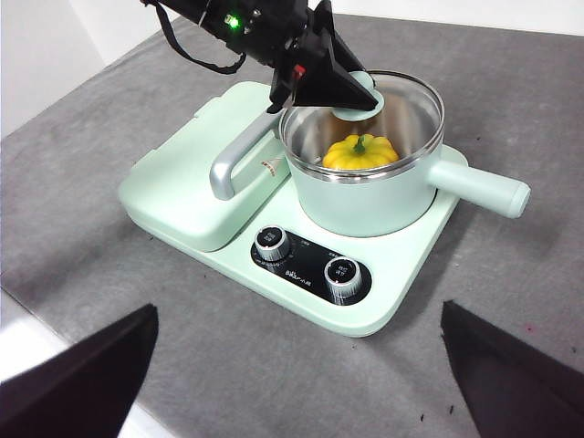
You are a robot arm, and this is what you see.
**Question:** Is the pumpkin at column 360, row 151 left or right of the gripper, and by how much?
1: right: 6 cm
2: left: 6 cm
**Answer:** 1

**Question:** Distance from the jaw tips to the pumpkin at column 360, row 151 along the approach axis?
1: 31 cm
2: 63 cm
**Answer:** 1

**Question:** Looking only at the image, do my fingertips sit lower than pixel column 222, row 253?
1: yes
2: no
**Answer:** 1

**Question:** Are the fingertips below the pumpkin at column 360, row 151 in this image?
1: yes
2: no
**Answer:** 1

